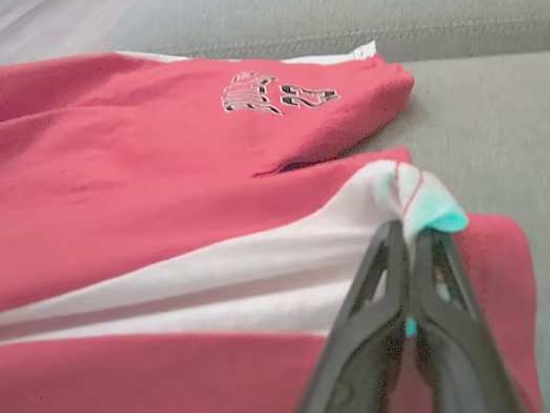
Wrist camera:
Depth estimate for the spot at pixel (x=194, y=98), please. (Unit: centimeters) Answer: about 29.5cm
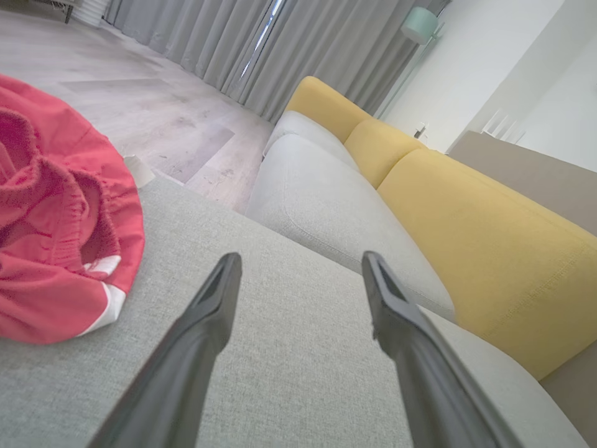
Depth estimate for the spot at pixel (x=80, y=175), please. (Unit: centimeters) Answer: about 21.4cm
